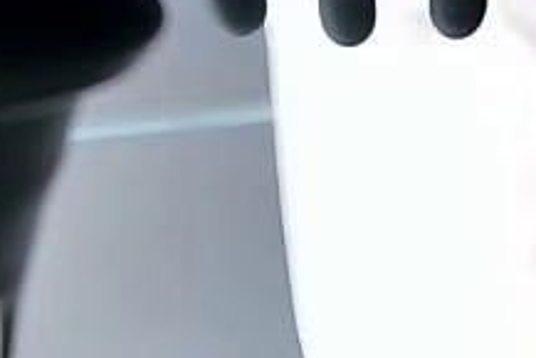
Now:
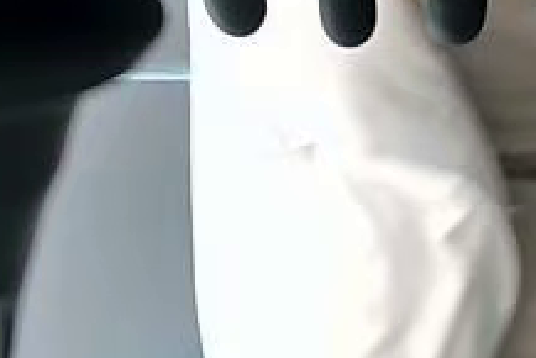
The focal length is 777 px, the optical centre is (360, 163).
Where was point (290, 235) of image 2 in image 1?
[417, 104]
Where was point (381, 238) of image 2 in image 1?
out of view
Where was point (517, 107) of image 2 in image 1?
out of view
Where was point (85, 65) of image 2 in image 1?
on the gripper
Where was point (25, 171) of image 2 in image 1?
on the gripper
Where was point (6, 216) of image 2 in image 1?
on the gripper
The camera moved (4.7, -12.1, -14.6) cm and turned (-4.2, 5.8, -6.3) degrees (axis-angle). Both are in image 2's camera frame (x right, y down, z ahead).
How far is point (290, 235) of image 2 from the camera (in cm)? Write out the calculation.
Same point in image 1: (417, 104)
Lens distortion: small
With the camera's turn undone = (417, 104) rotated by (4.2, -5.8, 6.3) degrees = (348, 49)
Parallax in y = 49 - 235 = -186 px
Pixels from centre = 49 - 163 = -114 px
Depth = (focal length * move down - pixels from centre * move ahead) / parallax = (777 * (-12.1) - (-114) * (-14.6)) / (-186) = (-9401.7 - 1664.4) / (-186) = -11066.1 / (-186) = 59.5 cm
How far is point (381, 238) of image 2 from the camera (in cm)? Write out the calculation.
Same point in image 1: out of view, so can't triangulate
Estimated depth ≈ 54.6 cm
